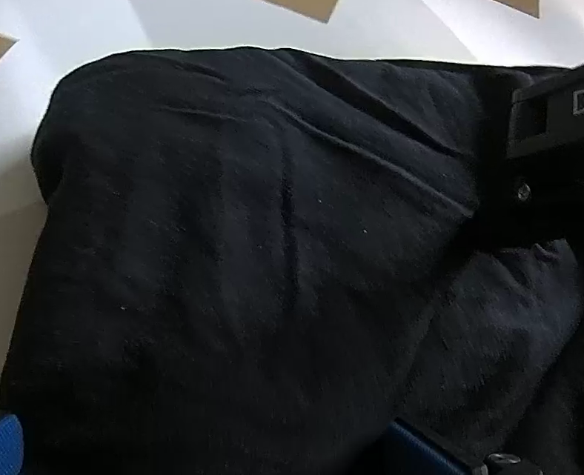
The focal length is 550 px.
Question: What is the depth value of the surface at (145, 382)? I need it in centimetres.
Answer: 12.4 cm

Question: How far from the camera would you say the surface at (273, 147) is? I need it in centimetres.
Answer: 16.3 cm

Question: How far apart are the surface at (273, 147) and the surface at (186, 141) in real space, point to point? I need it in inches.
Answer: 1.0 in

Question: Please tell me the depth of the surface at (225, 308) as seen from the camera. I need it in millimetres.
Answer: 135 mm

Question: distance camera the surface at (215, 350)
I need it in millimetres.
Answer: 130 mm

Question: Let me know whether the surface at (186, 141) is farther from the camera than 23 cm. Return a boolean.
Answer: false

